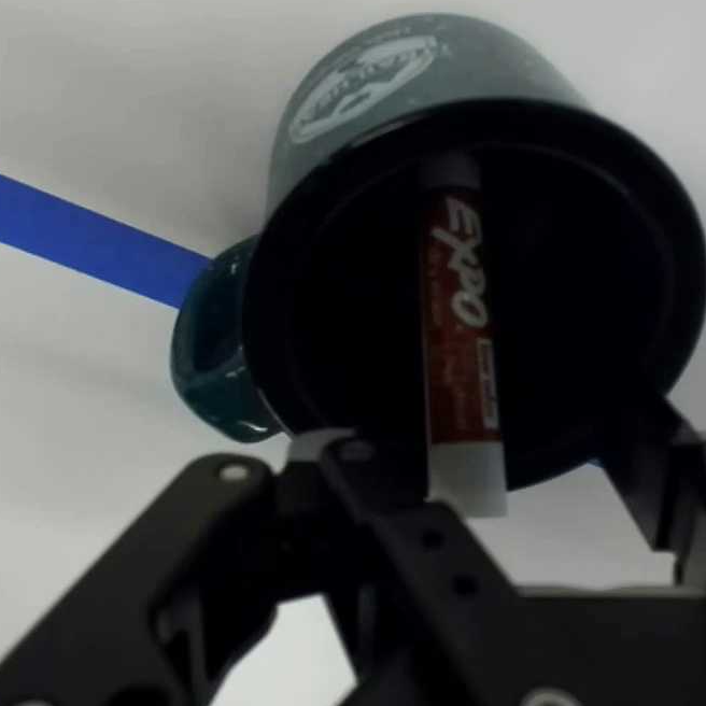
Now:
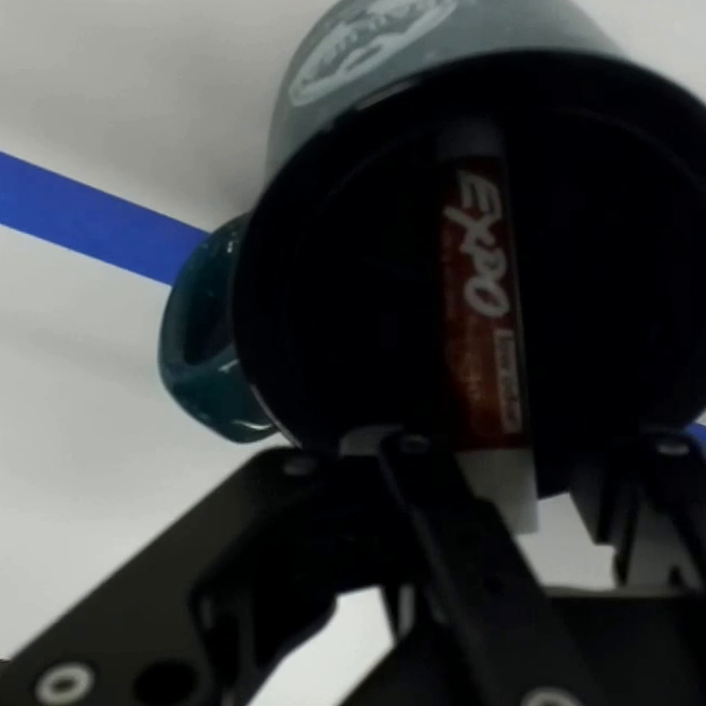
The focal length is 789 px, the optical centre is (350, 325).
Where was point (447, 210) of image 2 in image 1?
[435, 231]
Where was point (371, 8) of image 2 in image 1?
[361, 58]
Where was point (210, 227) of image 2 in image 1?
[212, 252]
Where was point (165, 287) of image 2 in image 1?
[171, 307]
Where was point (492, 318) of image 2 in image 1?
[475, 327]
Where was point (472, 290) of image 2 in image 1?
[459, 302]
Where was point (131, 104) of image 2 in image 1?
[137, 136]
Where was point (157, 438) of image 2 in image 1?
[151, 452]
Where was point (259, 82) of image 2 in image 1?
[258, 117]
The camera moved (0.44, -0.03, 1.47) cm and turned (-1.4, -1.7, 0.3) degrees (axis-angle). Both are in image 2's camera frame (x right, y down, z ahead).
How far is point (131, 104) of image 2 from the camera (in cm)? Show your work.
Match in image 1: (137, 136)
Lens distortion: small
With the camera's turn undone = (137, 136) rotated by (1.4, 1.7, -0.3) degrees = (160, 118)
Disparity in x = 160 − 131 = 29 px
Pixels from centre = 160 − 350 = -190 px
Depth = (focal length × move right − pixels from centre × move ahead) ÷ disparity = (789 × 0.44 − (-190) × 1.47) ÷ 29 = (347.16 − (-279.3)) ÷ 29 = 626.46 ÷ 29 = 21.6 cm
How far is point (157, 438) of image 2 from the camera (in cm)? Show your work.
Match in image 1: (151, 452)
Lens distortion: small
With the camera's turn undone = (151, 452) rotated by (1.4, 1.7, -0.3) degrees = (177, 432)
Disparity in x = 177 − 157 = 20 px
Pixels from centre = 177 − 350 = -173 px
Depth = (focal length × move right − pixels from centre × move ahead) ÷ disparity = (789 × 0.44 − (-173) × 1.47) ÷ 20 = (347.16 − (-254.31)) ÷ 20 = 601.47 ÷ 20 = 30.1 cm
